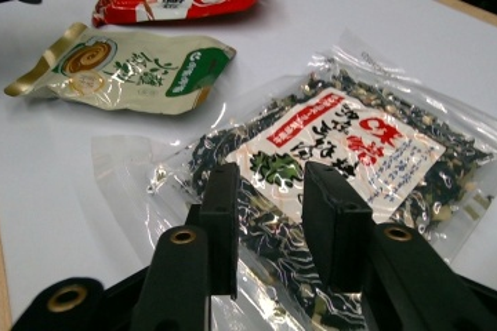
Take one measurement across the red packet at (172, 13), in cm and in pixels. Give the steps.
True span ≈ 14.8 cm
Endpoints: (93, 13), (221, 13)
Apparent span = 221 − 93 = 128 px
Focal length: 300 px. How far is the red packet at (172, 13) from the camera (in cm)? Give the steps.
Depth = focal length × true span / apparent span = 300 × 14.8 / 128 = 34.7 cm
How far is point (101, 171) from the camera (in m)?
0.217
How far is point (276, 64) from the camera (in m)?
0.297
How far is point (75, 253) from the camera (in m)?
0.181
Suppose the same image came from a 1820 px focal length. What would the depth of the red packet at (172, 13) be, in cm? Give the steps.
Depth = focal length × true span / apparent span = 1820 × 14.8 / 128 = 210.4 cm
